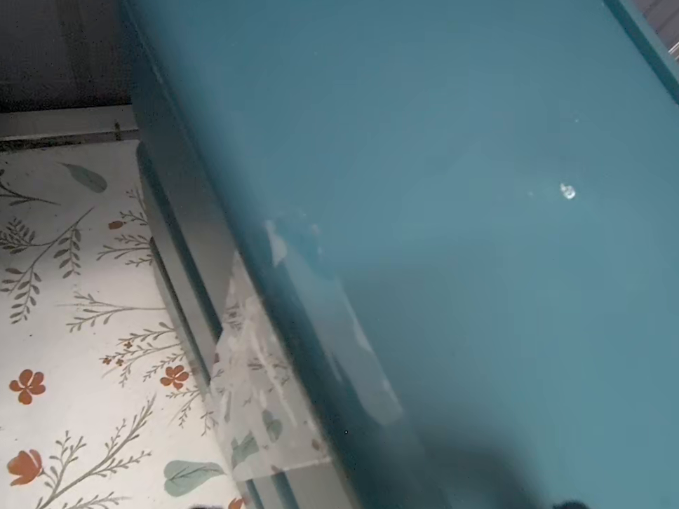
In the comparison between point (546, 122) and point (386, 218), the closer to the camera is point (386, 218).
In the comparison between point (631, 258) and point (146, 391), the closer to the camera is point (631, 258).
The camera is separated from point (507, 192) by 0.126 meters.
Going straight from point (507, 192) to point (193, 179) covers 0.083 meters.
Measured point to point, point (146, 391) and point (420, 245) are 0.234 meters apart.
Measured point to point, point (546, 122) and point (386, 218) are 0.069 meters apart.
